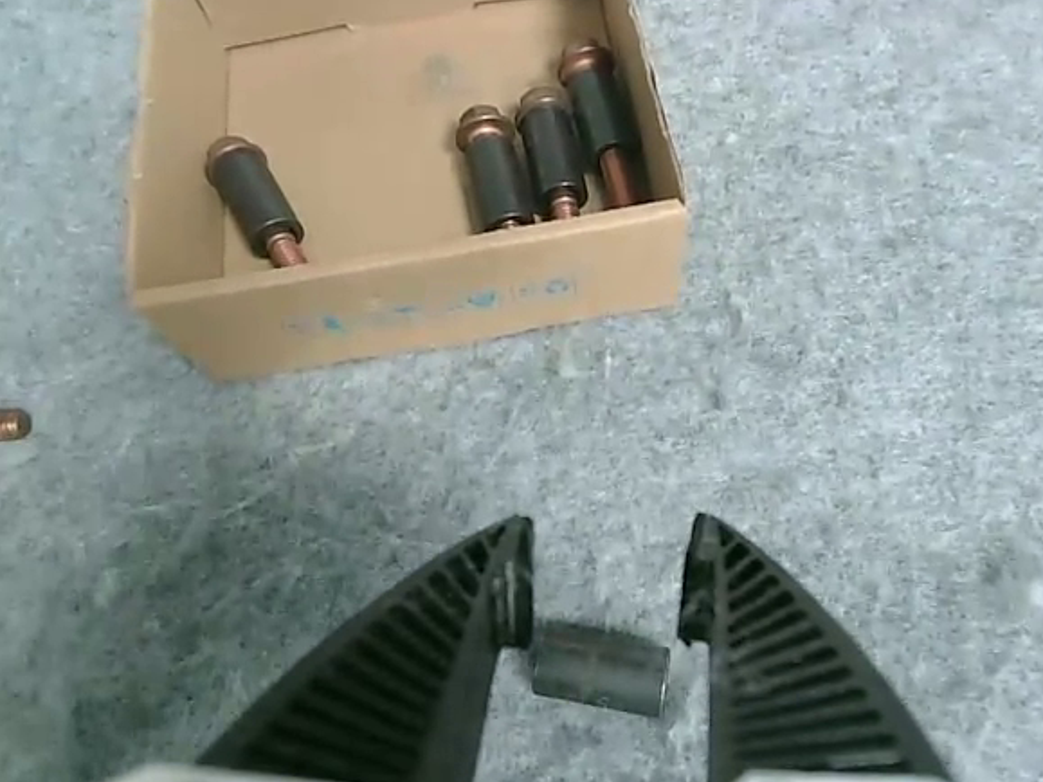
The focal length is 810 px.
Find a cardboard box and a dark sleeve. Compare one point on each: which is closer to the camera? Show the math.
Cardboard box: pixel (406, 307), depth ≈ 23.6 cm
Dark sleeve: pixel (604, 667), depth ≈ 20.7 cm
Depths: 20.7 < 23.6
Answer: dark sleeve
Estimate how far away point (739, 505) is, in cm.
23.6
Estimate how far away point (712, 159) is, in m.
0.289
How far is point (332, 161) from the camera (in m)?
0.294
